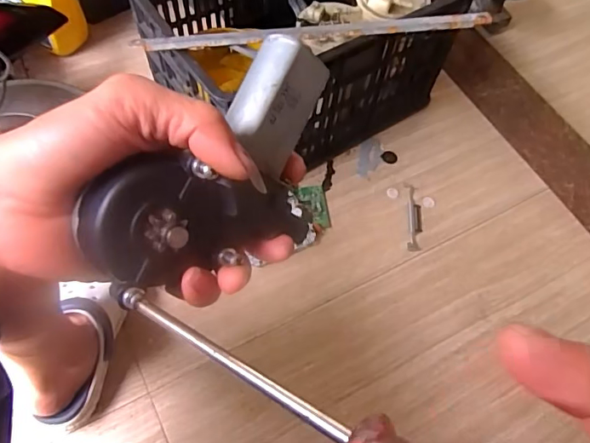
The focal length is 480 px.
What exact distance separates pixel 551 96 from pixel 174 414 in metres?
0.95

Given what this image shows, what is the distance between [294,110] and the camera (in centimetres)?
23.6

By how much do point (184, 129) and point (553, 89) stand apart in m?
1.04

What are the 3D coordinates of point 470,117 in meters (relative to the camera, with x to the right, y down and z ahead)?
(0.357, -0.212, 0.980)

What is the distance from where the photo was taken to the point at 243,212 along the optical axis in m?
0.24

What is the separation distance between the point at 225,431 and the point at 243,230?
0.54m

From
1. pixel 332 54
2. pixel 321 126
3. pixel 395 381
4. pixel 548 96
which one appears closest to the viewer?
pixel 332 54

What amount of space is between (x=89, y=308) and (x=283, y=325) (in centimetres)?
28.4

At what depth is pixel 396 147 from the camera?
0.94 m

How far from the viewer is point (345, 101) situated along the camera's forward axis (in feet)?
2.59

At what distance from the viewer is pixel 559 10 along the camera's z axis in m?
1.16

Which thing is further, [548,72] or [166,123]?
[548,72]

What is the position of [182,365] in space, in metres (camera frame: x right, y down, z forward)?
(-0.171, 0.218, 0.732)

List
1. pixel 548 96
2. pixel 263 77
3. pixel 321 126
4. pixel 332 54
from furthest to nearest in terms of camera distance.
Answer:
pixel 548 96
pixel 321 126
pixel 332 54
pixel 263 77

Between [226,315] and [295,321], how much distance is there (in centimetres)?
11.0

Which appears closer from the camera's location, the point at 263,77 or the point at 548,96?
the point at 263,77

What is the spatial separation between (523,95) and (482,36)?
0.18 metres

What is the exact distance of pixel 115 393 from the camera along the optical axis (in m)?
0.71

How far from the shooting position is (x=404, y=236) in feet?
2.74

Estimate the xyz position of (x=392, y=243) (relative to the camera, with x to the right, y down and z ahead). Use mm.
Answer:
(169, 37, 829)

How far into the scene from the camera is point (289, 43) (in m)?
0.23

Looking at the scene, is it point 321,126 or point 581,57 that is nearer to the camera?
point 321,126

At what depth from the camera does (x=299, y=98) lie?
23.5cm
